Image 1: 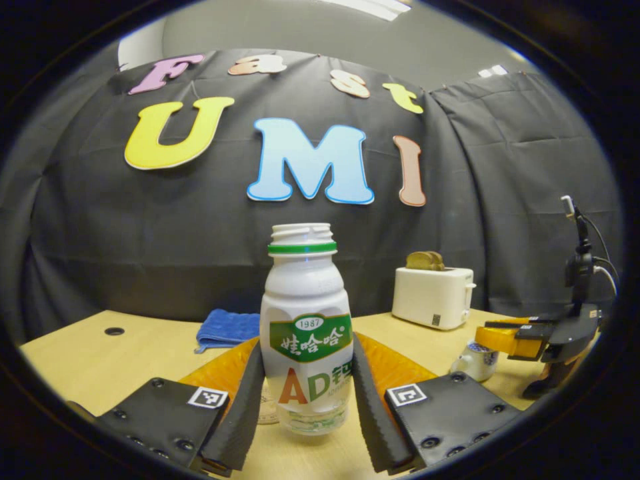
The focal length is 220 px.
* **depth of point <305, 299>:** 11 cm
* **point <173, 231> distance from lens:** 46 cm
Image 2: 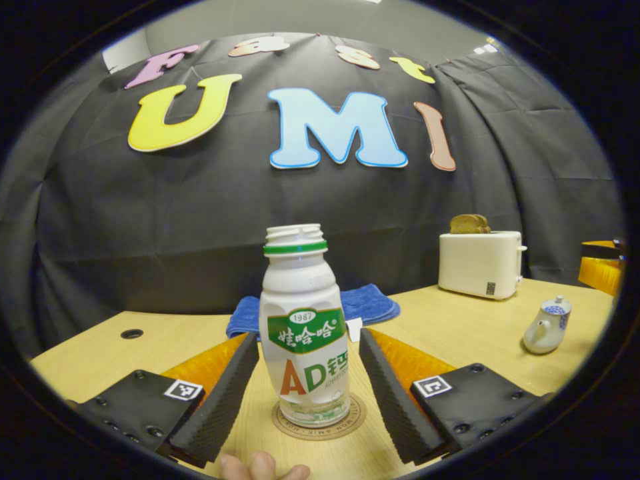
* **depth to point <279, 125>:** 48 cm
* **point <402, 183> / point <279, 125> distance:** 38 cm
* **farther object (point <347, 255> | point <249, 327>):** Point <347, 255>
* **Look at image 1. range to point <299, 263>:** 11 cm
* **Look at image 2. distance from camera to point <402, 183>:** 56 cm
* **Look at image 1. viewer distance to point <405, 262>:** 70 cm
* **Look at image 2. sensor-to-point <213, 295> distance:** 46 cm
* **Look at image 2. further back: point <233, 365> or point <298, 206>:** Point <298, 206>
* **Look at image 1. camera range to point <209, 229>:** 50 cm
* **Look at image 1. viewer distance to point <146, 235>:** 43 cm
